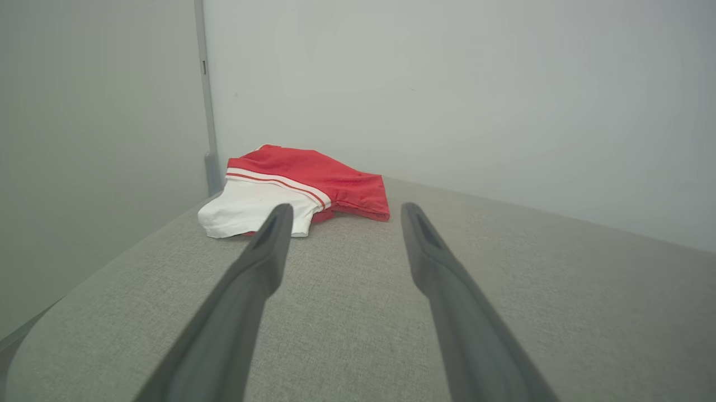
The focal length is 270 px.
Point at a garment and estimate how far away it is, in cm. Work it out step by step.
Position in the image: (279, 175)
Endpoints: (223, 191), (384, 189)
Size in pixels = √((384 − 223)² + (191 − 189)²) = 161 px
True size ≈ 22.0 cm
Depth = focal length × true size ÷ size in pixels = 270 × 22.0 ÷ 161 = 36.9 cm
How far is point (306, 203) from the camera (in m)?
0.35
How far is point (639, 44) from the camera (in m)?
0.50
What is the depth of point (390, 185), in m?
0.51
